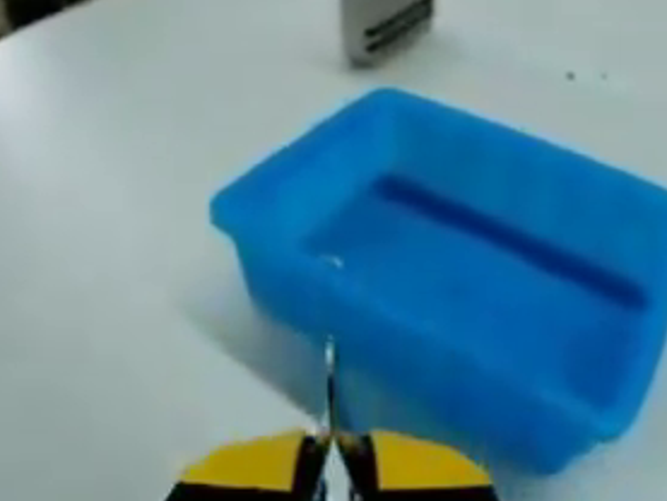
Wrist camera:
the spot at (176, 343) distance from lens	21.5 cm
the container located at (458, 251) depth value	24.2 cm
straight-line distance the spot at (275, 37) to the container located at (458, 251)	31.9 cm
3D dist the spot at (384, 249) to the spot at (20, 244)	21.1 cm
